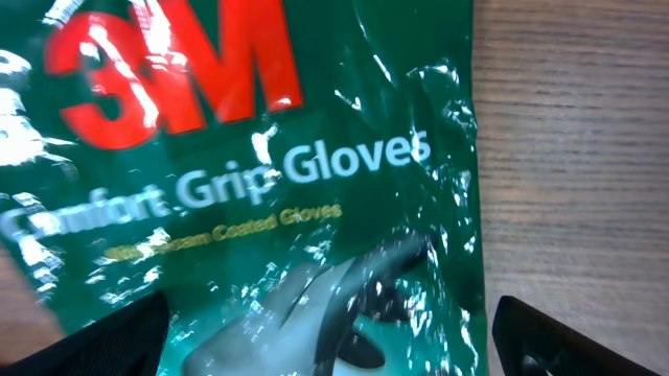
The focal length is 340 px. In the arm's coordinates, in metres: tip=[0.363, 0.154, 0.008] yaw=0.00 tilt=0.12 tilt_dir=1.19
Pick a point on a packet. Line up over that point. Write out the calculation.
Packet: pixel (237, 135)
Where the gripper would land: (330, 299)
Error right in the image ≈ -0.023 m
Error up in the image ≈ 0.048 m
Image right, in the arm's axes = (cos(yaw), sin(yaw)) = (cos(0.00), sin(0.00)) = (1.000, 0.000)
Image up, in the arm's axes = (-sin(yaw), cos(yaw)) = (0.000, 1.000)
Move = error right · image right + error up · image up = -0.023 · (1.000, 0.000) + 0.048 · (0.000, 1.000) = (-0.023, 0.048) m
Target = tip + move = (0.363, 0.154) + (-0.023, 0.048) = (0.340, 0.202) m
Distance to move = √((-0.023)² + 0.048²) = 0.053 m
Lined up before the move (within 0.02 m)? 0.053 ≥ 0.02, so no
